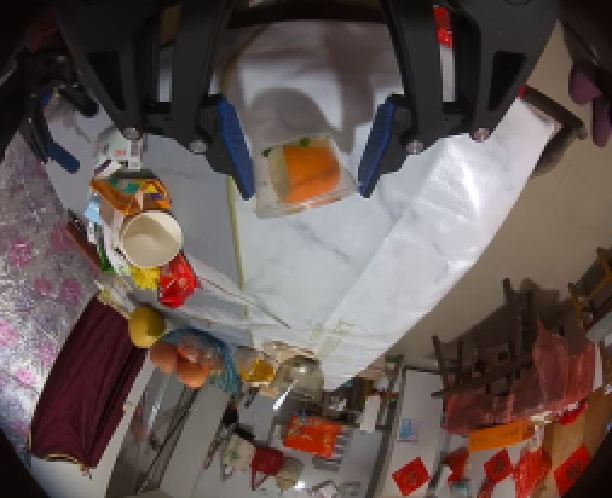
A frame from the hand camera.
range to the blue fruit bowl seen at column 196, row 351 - 498 millimetres
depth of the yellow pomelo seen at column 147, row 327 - 536 millimetres
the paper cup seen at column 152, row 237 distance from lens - 220 millimetres
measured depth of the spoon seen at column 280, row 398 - 441 millimetres
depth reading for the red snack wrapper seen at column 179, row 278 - 288 millimetres
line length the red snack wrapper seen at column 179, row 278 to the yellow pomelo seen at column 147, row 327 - 415 millimetres
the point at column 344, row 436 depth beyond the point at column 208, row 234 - 1455 millimetres
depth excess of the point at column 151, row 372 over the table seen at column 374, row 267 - 883 millimetres
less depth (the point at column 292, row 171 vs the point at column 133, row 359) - The point at column 292, row 171
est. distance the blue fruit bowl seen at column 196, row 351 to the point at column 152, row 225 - 404 millimetres
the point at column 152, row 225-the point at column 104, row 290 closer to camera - The point at column 152, row 225
